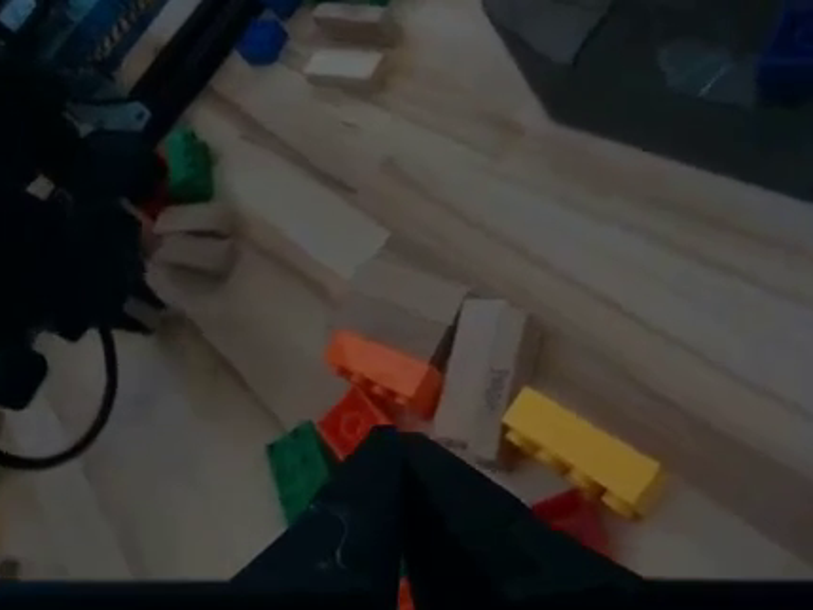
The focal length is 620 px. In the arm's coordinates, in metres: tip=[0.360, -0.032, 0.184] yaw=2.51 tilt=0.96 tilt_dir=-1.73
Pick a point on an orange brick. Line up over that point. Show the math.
Orange brick: at (400, 379)
Where the gripper would land: (622, 563)
Gap right in the image ≈ -0.083 m
Gap up in the image ≈ 0.091 m
Image right, in the arm's axes = (cos(yaw), sin(yaw)) = (cos(2.51), sin(2.51)) = (-0.807, 0.590)
Image up, in the arm's axes = (-sin(yaw), cos(yaw)) = (-0.590, -0.807)
Move = gap right × image right + gap up × image up = -0.083 × (-0.807, 0.590) + 0.091 × (-0.590, -0.807) = (0.013, -0.122) m
Goal = tip + move = (0.360, -0.032) + (0.013, -0.122) = (0.373, -0.154) m
Length of the move = √(0.013² + (-0.122)²) = 0.123 m
Lined up before moving (within 0.02 m)? 0.123 ≥ 0.02, so no
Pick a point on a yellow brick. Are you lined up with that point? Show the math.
Yellow brick: at (597, 455)
Where the gripper would land: (622, 563)
Gap right in the image ≈ 0.004 m
Gap up in the image ≈ 0.039 m
Image right, in the arm's axes = (cos(yaw), sin(yaw)) = (cos(2.51), sin(2.51)) = (-0.807, 0.590)
Image up, in the arm's axes = (-sin(yaw), cos(yaw)) = (-0.590, -0.807)
Move = gap right × image right + gap up × image up = 0.004 × (-0.807, 0.590) + 0.039 × (-0.590, -0.807) = (-0.026, -0.029) m
Goal = tip + move = (0.360, -0.032) + (-0.026, -0.029) = (0.334, -0.061) m
Length of the move = √((-0.026)² + (-0.029)²) = 0.039 m
Lined up (within 0.02 m)? 0.039 ≥ 0.02, so no
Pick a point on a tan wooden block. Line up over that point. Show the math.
Tan wooden block: at (493, 357)
Where the gripper would land: (622, 563)
Gap right in the image ≈ -0.037 m
Gap up in the image ≈ 0.096 m
Image right, in the arm's axes = (cos(yaw), sin(yaw)) = (cos(2.51), sin(2.51)) = (-0.807, 0.590)
Image up, in the arm's axes = (-sin(yaw), cos(yaw)) = (-0.590, -0.807)
Move = gap right × image right + gap up × image up = -0.037 × (-0.807, 0.590) + 0.096 × (-0.590, -0.807) = (-0.027, -0.099) m
Goal = tip + move = (0.360, -0.032) + (-0.027, -0.099) = (0.333, -0.131) m
Length of the move = √((-0.027)² + (-0.099)²) = 0.103 m
Lined up before moving (within 0.02 m)? 0.103 ≥ 0.02, so no
